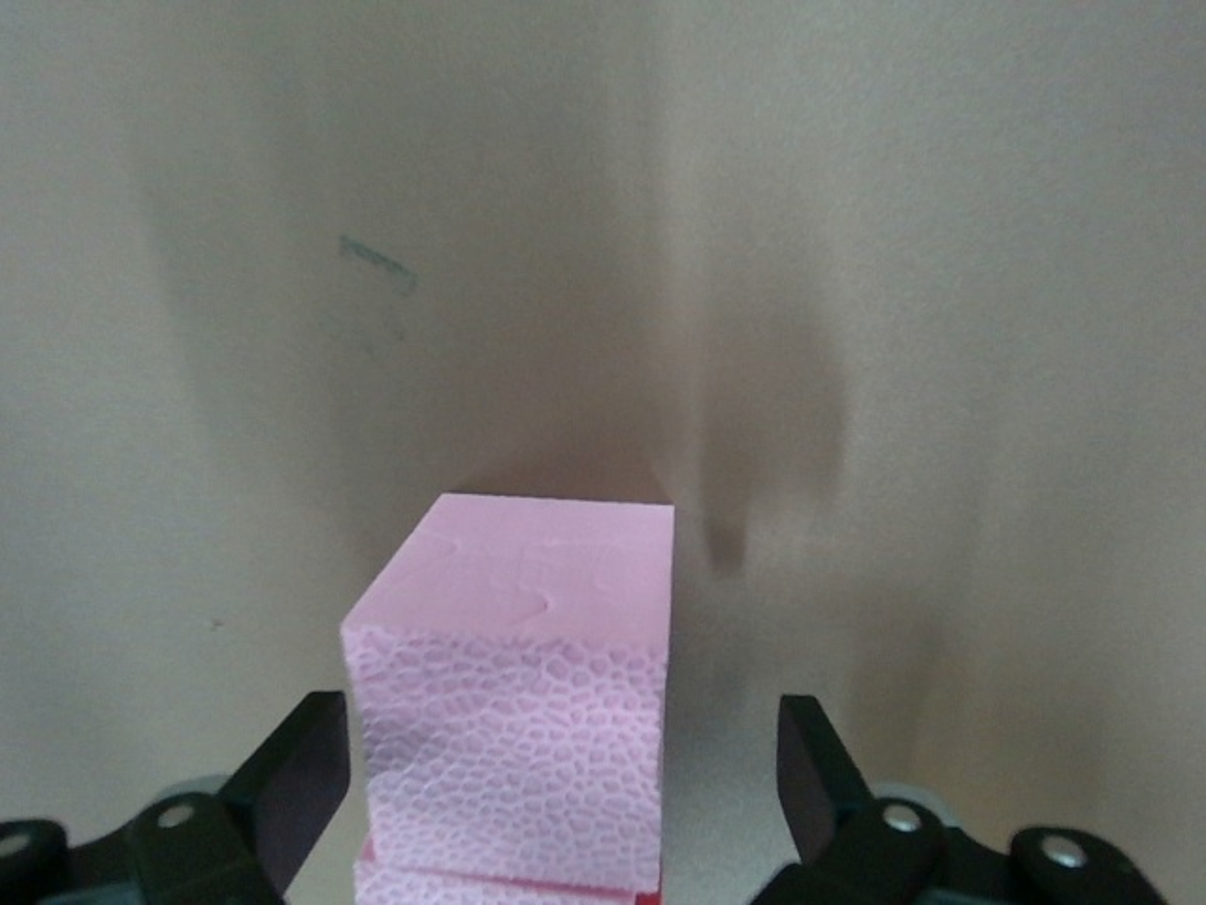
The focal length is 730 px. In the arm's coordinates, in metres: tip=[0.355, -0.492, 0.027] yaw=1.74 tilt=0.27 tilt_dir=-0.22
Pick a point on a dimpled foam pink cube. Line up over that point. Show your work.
Dimpled foam pink cube: pixel (519, 698)
Going straight down, the gripper lands at: (563, 736)
Error right in the image ≈ -0.003 m
Error up in the image ≈ 0.029 m
Image right, in the arm's axes = (cos(yaw), sin(yaw)) = (cos(1.74), sin(1.74)) = (-0.168, 0.986)
Image up, in the arm's axes = (-sin(yaw), cos(yaw)) = (-0.986, -0.168)
Move = error right * image right + error up * image up = -0.003 * (-0.168, 0.986) + 0.029 * (-0.986, -0.168) = (-0.028, -0.008) m
Target = tip + move = (0.355, -0.492) + (-0.028, -0.008) = (0.327, -0.500) m
Distance to move = sqrt((-0.028)^2 + (-0.008)^2) = 0.029 m
Lined up already (within 0.02 m)? 0.029 >= 0.02, so no
